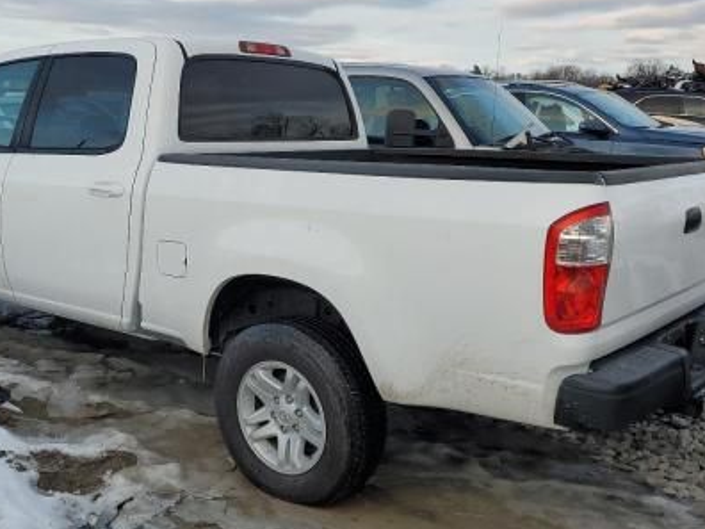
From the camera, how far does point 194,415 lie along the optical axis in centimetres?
457

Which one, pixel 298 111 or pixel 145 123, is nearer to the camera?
pixel 145 123

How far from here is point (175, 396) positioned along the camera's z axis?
4.86 metres

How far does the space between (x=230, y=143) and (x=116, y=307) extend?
994 mm

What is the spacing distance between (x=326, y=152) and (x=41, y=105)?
1565 mm

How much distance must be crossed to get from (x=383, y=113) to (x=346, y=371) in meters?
5.18

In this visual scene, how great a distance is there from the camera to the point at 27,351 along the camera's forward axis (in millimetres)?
5484

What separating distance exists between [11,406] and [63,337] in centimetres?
135

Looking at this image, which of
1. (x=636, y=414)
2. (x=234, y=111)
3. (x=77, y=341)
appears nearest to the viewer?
(x=636, y=414)

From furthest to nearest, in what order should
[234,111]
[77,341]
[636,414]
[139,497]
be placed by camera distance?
[77,341], [234,111], [139,497], [636,414]

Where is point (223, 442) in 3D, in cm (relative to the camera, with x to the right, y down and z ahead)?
(-62, 85, 419)

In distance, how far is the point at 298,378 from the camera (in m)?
3.58

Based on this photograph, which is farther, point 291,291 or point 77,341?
point 77,341

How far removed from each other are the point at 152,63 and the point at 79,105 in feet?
1.86

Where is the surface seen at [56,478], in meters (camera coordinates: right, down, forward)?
(-1.28, 0.92, 3.73)

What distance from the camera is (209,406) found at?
4730mm

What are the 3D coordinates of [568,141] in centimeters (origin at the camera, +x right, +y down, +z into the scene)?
(227, -129, 946)

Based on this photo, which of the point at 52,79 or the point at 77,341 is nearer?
the point at 52,79

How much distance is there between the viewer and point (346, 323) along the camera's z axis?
3384mm

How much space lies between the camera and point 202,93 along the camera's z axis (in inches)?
170

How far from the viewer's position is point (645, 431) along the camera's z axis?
4.55m

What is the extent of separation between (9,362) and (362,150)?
2.46 m

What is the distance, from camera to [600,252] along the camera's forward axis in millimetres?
2949
